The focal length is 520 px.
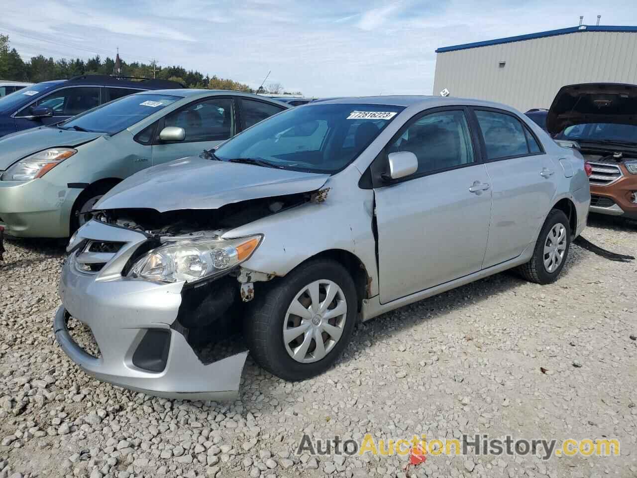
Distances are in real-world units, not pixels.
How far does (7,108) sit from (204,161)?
5.00m

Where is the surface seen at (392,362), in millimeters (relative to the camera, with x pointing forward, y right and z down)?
(3350, 477, 798)

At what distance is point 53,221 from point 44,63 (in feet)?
251

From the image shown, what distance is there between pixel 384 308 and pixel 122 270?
5.44 ft

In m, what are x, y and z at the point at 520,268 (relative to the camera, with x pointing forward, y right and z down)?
(4.82, 1.88, 0.27)

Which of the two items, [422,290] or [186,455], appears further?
[422,290]

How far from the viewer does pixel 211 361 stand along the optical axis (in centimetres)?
257

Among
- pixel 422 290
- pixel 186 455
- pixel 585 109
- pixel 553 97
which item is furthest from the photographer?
pixel 553 97

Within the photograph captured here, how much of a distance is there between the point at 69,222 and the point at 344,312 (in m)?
3.07

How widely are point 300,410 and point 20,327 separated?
2092 mm

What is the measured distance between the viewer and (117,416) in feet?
8.80

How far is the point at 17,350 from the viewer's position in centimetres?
325

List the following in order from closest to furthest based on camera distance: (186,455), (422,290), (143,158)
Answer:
(186,455)
(422,290)
(143,158)

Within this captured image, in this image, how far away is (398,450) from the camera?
254cm

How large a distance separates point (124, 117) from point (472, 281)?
3.96m

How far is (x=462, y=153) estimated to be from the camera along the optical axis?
3906mm

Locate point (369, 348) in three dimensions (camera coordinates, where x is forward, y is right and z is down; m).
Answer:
(3.51, 0.34, 0.74)

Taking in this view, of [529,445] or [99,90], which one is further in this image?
[99,90]

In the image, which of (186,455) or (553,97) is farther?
(553,97)

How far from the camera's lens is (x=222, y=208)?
289cm

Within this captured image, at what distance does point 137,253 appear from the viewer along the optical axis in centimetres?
264

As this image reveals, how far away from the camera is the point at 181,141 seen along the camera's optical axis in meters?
5.52

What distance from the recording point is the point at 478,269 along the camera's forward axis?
408 cm
